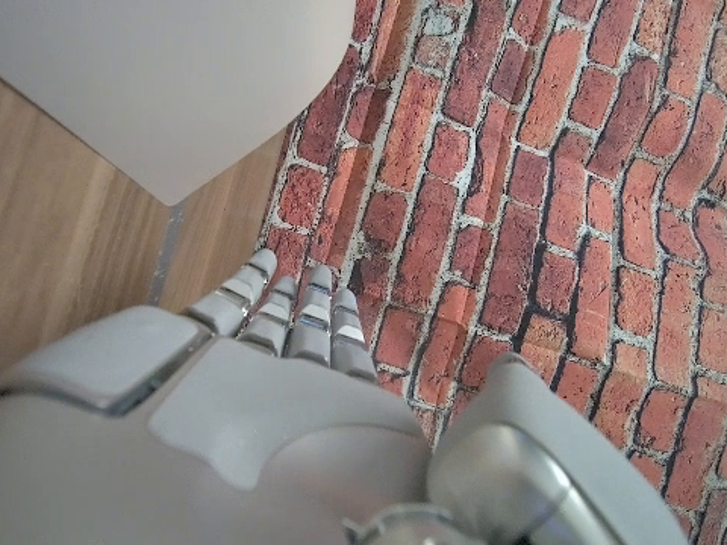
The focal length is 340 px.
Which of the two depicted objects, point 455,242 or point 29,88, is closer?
point 29,88

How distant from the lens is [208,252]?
308mm

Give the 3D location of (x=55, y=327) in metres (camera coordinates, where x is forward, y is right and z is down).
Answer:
(0.143, -0.141, 0.023)

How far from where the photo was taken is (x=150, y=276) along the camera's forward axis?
215 millimetres

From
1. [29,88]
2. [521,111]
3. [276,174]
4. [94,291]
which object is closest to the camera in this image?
[29,88]

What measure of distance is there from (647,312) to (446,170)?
0.372m

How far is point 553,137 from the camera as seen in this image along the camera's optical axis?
0.589 m

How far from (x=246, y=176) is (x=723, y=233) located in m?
0.777

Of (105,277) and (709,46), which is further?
(709,46)

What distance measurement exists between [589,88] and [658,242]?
10.15 inches

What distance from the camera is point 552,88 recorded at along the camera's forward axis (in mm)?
584

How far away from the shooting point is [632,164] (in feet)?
2.006

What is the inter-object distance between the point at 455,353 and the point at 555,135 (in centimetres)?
37.1

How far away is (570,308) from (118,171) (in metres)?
0.584

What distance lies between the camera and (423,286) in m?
0.527

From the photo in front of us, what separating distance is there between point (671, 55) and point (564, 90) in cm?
18.9

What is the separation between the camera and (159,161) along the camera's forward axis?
181 mm

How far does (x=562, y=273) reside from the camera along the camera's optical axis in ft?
1.799

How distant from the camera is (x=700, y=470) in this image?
54.8 centimetres

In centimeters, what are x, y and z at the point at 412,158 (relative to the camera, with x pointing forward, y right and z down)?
(53.8, 7.4, -16.3)

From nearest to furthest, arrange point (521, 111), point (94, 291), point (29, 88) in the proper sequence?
point (29, 88)
point (94, 291)
point (521, 111)

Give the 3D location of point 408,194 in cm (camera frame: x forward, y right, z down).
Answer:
(53.3, 6.7, -11.1)
